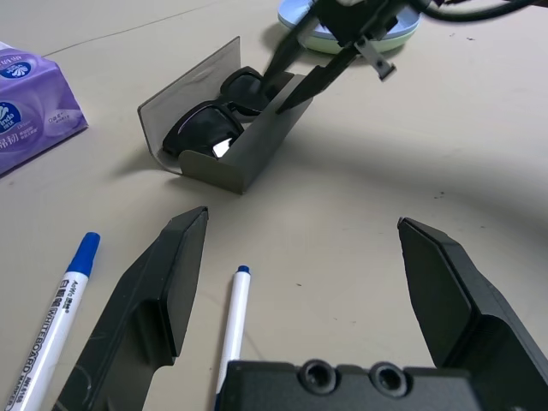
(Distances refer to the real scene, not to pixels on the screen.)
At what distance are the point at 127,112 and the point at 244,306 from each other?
25.4cm

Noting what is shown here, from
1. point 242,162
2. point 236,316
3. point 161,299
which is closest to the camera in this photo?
point 161,299

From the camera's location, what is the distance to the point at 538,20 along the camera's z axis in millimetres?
479

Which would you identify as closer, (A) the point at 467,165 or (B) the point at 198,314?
(B) the point at 198,314

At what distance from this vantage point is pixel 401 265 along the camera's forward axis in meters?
0.217

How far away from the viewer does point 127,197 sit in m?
0.262

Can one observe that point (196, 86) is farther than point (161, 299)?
Yes

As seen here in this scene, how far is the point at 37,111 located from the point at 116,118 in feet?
0.232

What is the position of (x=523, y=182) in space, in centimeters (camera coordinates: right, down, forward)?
(20.0, -2.1, 26.5)

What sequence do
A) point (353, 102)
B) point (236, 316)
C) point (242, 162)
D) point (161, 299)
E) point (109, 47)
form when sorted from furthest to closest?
point (109, 47), point (353, 102), point (242, 162), point (236, 316), point (161, 299)

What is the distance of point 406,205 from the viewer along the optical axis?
25.1cm

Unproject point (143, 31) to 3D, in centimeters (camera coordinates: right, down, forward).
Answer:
(-18.9, -26.1, 49.2)

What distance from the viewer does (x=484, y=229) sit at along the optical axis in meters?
0.235

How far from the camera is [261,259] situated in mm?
222

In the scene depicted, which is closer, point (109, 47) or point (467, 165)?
point (467, 165)

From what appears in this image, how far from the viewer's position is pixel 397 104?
1.140 ft

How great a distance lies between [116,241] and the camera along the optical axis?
0.233m

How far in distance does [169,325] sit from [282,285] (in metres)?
0.132

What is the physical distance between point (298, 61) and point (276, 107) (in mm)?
155

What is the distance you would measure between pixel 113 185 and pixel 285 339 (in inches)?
7.25

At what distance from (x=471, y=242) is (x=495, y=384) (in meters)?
0.176

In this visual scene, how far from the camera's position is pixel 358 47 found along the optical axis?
0.816 feet

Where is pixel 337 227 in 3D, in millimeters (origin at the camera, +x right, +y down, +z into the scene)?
(46, 13, 238)
